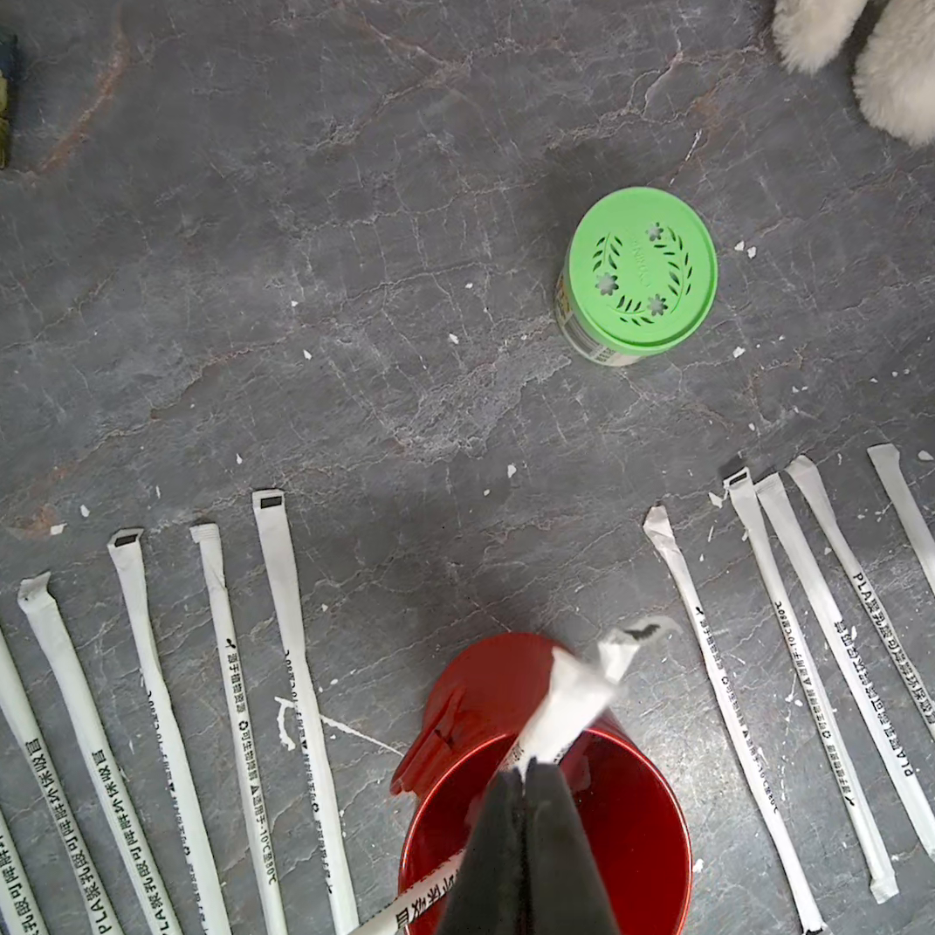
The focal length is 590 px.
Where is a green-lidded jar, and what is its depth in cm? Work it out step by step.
Pixel: (639, 275)
Opposite edges: (566, 257), (711, 303)
Apparent size = sqrt((711 - 566)^2 + (303 - 257)^2) = 152 px
Physical size ≈ 6.7 cm
Depth = focal length * physical size / apparent size = 590 * 6.7 / 152 = 26.0 cm
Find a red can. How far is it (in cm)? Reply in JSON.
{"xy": [487, 693], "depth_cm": 22.4}
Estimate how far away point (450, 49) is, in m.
0.301
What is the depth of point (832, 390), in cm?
32.2
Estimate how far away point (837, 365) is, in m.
0.323
